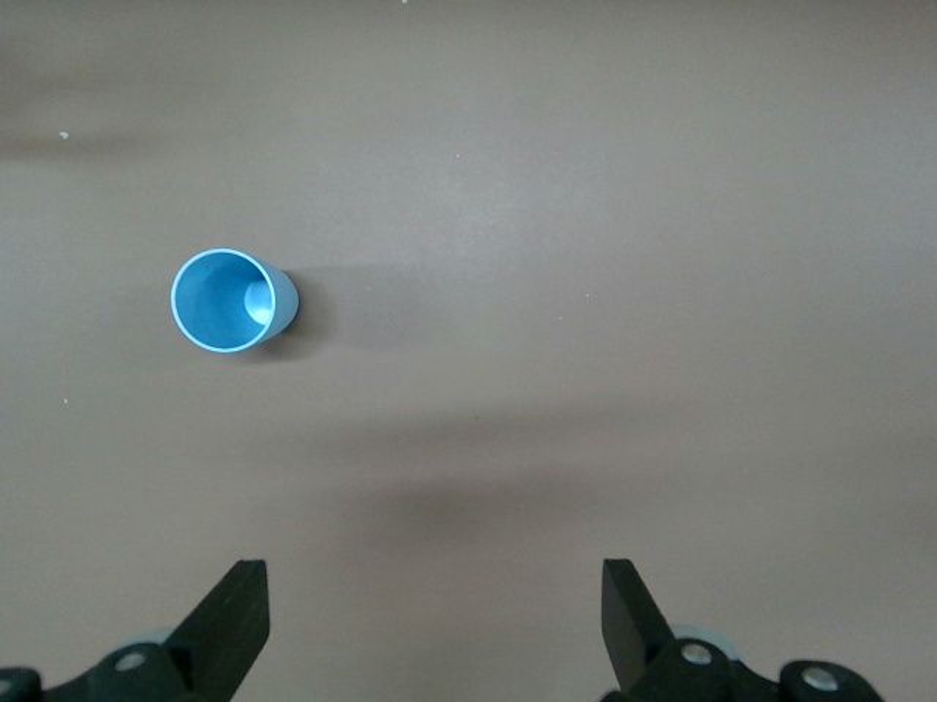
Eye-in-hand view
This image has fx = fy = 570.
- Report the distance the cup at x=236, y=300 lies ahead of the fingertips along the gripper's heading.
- 0.358 m
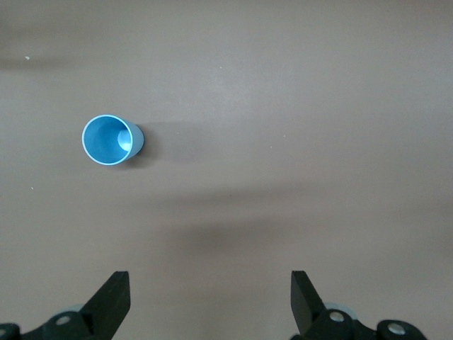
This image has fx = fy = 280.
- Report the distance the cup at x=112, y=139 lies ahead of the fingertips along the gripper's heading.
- 0.354 m
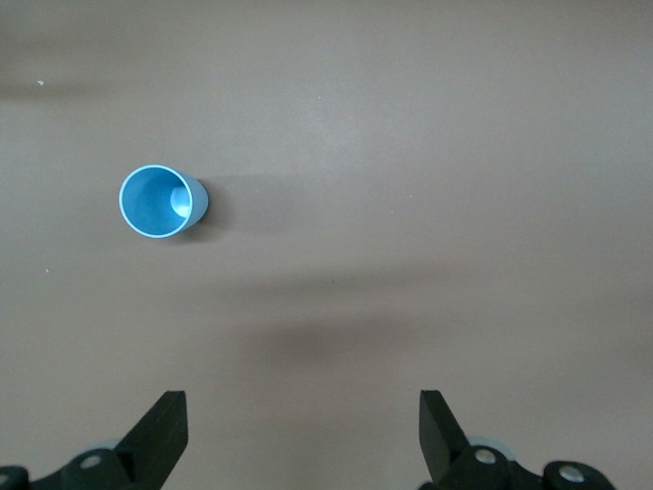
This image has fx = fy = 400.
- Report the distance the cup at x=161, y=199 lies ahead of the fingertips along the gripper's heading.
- 0.352 m
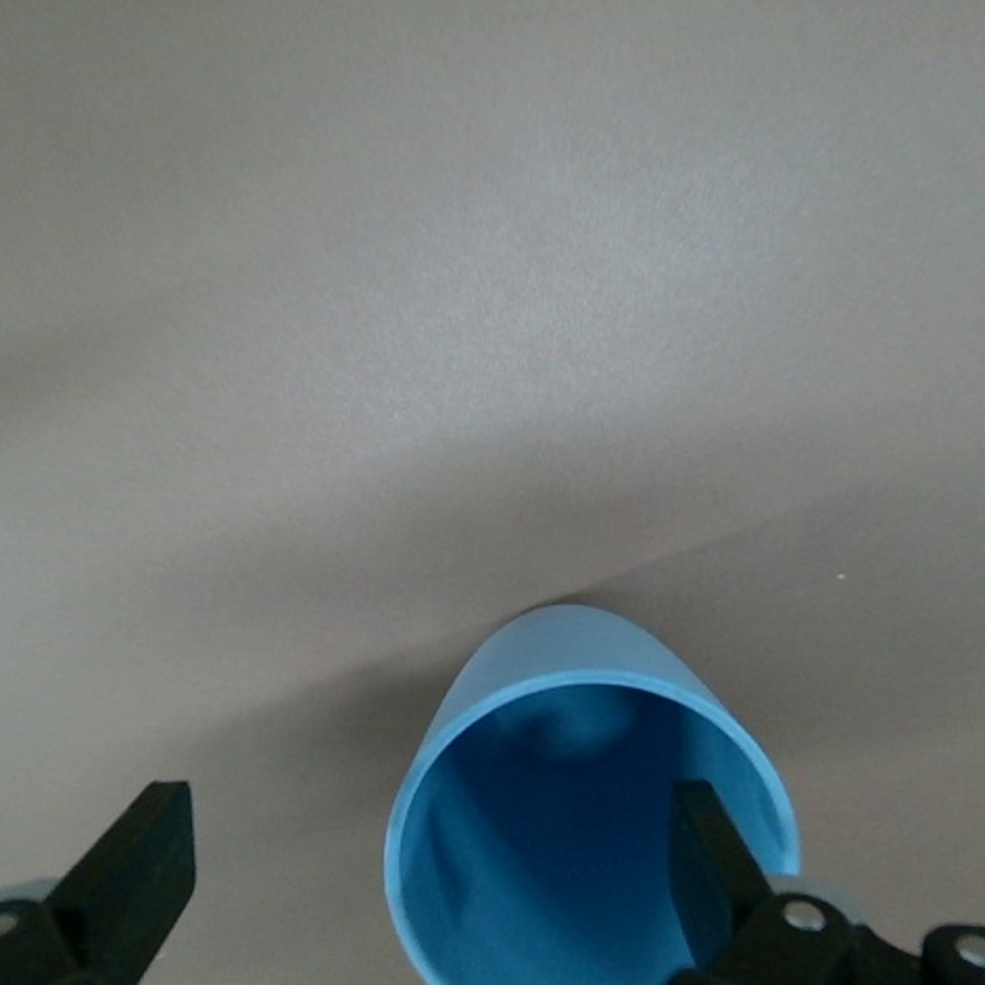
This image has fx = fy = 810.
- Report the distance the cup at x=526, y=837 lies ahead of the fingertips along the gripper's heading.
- 0.060 m
